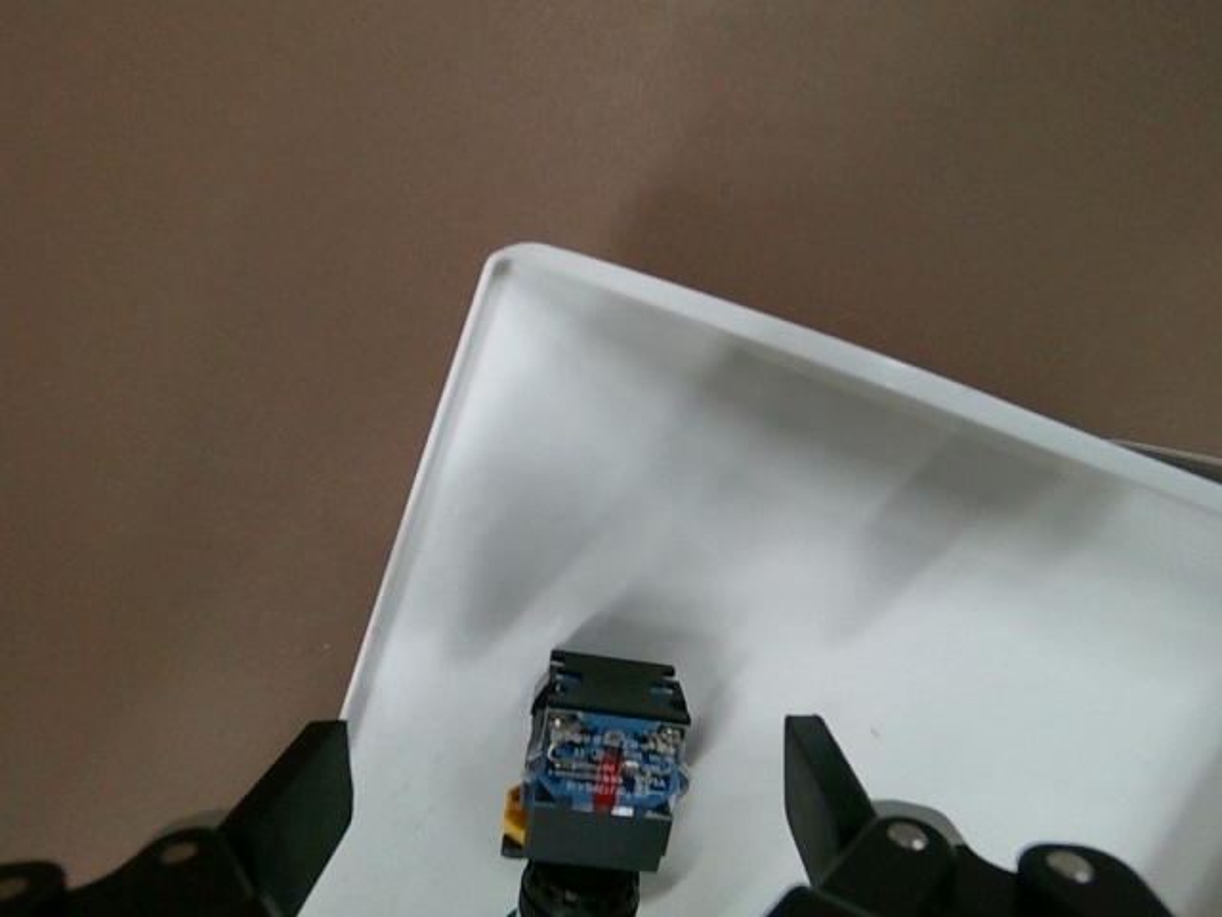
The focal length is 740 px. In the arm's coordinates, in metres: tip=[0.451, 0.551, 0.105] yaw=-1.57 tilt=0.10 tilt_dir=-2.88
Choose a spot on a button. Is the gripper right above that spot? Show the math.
Button: pixel (608, 761)
Going straight down, the gripper lands at: (574, 579)
Offset right in the picture ≈ 0.009 m
Offset up in the picture ≈ -0.031 m
Picture right, in the arm's axes = (cos(yaw), sin(yaw)) = (cos(-1.57), sin(-1.57)) = (0.001, -1.000)
Picture up, in the arm's axes = (-sin(yaw), cos(yaw)) = (1.000, 0.001)
Move = offset right * picture right + offset up * picture up = 0.009 * (0.001, -1.000) + (-0.031) * (1.000, 0.001) = (-0.031, -0.009) m
Target = tip + move = (0.451, 0.551) + (-0.031, -0.009) = (0.420, 0.542) m
Distance to move = sqrt((-0.031)^2 + (-0.009)^2) = 0.032 m
Lined up (within 0.02 m)? 0.032 >= 0.02, so no
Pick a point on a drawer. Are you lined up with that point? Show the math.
Drawer: pixel (802, 497)
Going straight down, the gripper lands at: (574, 579)
Offset right in the picture ≈ 0.078 m
Offset up in the picture ≈ 0.027 m
Picture right, in the arm's axes = (cos(yaw), sin(yaw)) = (cos(-1.57), sin(-1.57)) = (0.001, -1.000)
Picture up, in the arm's axes = (-sin(yaw), cos(yaw)) = (1.000, 0.001)
Move = offset right * picture right + offset up * picture up = 0.078 * (0.001, -1.000) + 0.027 * (1.000, 0.001) = (0.027, -0.078) m
Target = tip + move = (0.451, 0.551) + (0.027, -0.078) = (0.478, 0.473) m
Distance to move = sqrt(0.027^2 + (-0.078)^2) = 0.083 m
Lined up (within 0.02 m)? 0.083 >= 0.02, so no
